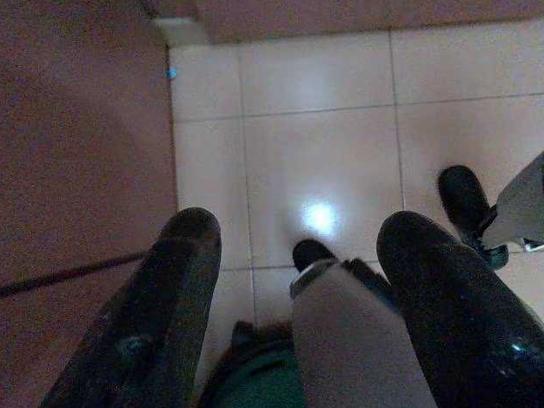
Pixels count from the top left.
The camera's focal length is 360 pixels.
The offset in depth of the point at (x=195, y=75) relative to the point at (x=12, y=148) is 15.8 in.
Weighing the point at (x=230, y=191) against the point at (x=443, y=386) for camera distance, the nearer is the point at (x=443, y=386).
The camera sees the point at (x=467, y=50) at a depth of 24.4 in.
